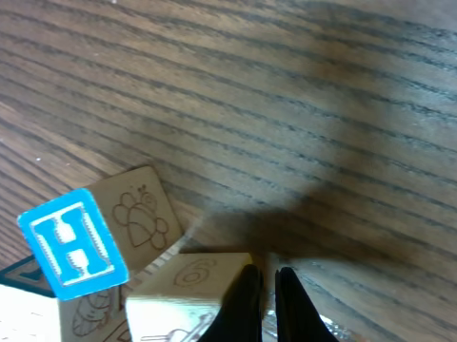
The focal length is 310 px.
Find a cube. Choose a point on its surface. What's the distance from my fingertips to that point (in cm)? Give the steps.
Where the fingertips would meet: at (275, 282), depth ≈ 9.5 cm
Cube: at (98, 232), depth ≈ 8.7 cm
Forward = object depth - fingertip depth = 8.7 - 9.5 = -0.8 cm
Right of the fingertips ≈ -5.0 cm
Down from the fingertips ≈ -1.7 cm
Total distance = sqrt(forward^2 + right^2 + down^2) = sqrt((-0.8)^2 + (-5.0)^2 + (-1.7)^2) = 5.3 cm
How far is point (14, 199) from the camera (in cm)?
13.2
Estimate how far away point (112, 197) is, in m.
0.091
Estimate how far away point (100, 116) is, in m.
0.114
